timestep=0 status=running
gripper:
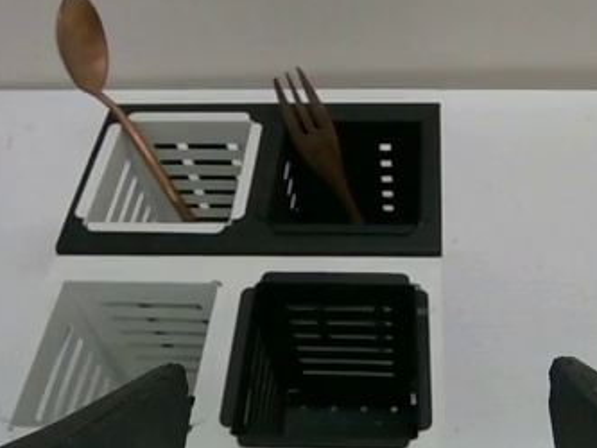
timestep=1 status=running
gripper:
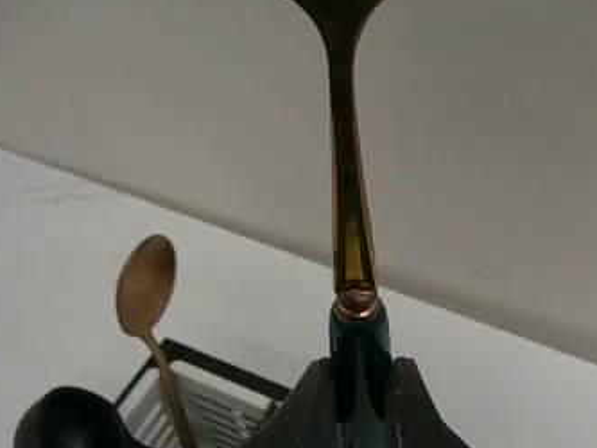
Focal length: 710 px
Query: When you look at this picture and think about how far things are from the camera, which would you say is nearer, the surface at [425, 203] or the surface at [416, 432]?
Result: surface at [416, 432]
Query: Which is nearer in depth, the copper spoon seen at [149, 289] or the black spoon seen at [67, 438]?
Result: black spoon
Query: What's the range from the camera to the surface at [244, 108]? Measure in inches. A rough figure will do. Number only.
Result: 20
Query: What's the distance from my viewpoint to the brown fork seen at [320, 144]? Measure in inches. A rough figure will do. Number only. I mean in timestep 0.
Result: 15
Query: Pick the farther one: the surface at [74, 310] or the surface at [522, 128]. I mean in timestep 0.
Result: surface at [522, 128]
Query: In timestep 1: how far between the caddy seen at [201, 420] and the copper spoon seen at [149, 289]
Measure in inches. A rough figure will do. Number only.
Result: 3
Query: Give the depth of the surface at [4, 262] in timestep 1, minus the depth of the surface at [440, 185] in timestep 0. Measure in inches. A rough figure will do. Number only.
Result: 10
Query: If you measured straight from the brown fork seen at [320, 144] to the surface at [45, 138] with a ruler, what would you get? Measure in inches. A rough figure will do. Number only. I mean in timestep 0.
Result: 12
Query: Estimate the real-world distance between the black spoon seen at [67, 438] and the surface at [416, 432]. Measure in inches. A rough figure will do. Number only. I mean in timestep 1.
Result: 10
